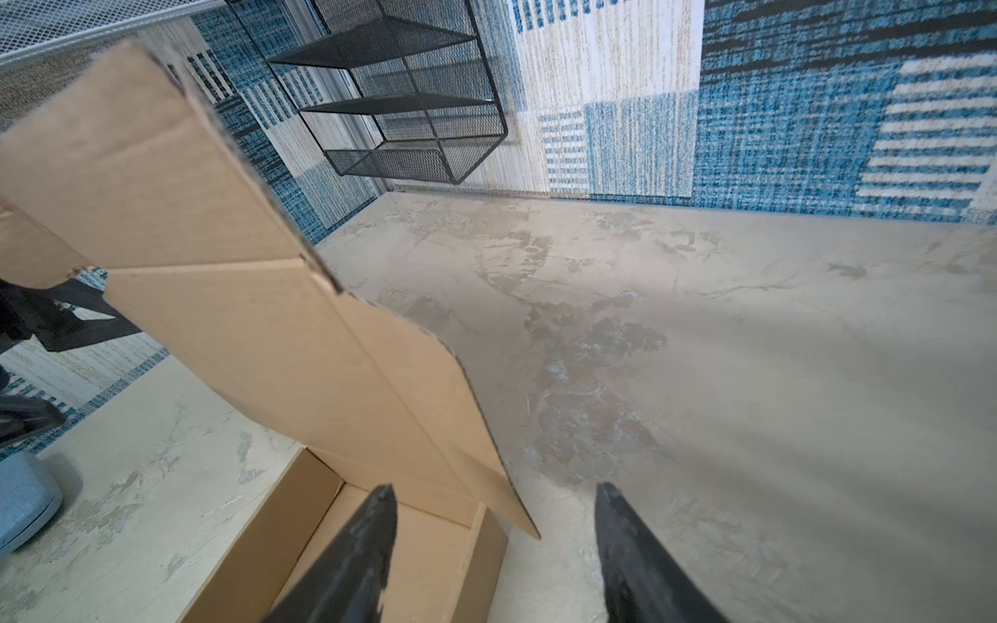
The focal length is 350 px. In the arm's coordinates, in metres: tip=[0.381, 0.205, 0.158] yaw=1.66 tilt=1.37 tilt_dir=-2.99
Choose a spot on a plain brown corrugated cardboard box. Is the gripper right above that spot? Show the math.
Plain brown corrugated cardboard box: at (130, 191)
Where the gripper would land: below the image
Error right in the image ~ -0.076 m
Error up in the image ~ 0.048 m
Image right, in the arm's axes = (cos(yaw), sin(yaw)) = (cos(1.66), sin(1.66)) = (-0.089, 0.996)
Image up, in the arm's axes = (-sin(yaw), cos(yaw)) = (-0.996, -0.089)
Move = error right * image right + error up * image up = -0.076 * (-0.089, 0.996) + 0.048 * (-0.996, -0.089) = (-0.041, -0.080) m
New position = tip + move = (0.381, 0.205) + (-0.041, -0.080) = (0.340, 0.125) m
Length of the move = sqrt((-0.041)**2 + (-0.080)**2) = 0.090 m
Lined up (within 0.02 m)? 0.090 >= 0.02, so no
